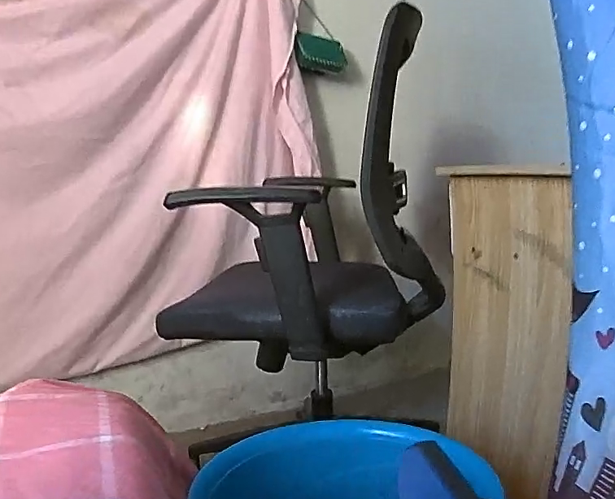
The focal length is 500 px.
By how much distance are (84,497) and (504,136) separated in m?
1.908

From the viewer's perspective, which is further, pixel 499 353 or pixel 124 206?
pixel 124 206

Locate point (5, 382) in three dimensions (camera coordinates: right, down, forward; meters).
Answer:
(-0.808, 0.355, 1.136)

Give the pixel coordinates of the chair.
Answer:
[318, 245]

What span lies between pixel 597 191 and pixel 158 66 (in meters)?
1.183

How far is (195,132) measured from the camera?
1.297 metres

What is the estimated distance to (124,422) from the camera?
420 millimetres

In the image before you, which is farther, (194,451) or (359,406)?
(359,406)

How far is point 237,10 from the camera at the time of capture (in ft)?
4.348

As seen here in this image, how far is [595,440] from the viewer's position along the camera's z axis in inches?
13.83

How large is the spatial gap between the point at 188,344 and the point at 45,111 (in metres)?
0.748

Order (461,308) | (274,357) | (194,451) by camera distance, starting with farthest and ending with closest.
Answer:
(194,451)
(274,357)
(461,308)

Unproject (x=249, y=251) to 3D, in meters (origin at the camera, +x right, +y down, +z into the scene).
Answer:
(-0.161, 0.005, 1.381)

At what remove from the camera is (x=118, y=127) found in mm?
1234

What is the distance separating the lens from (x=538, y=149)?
192.1cm

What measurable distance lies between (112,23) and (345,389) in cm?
131.6

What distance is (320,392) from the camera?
3.384 ft

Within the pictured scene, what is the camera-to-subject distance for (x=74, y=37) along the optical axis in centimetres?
116.5
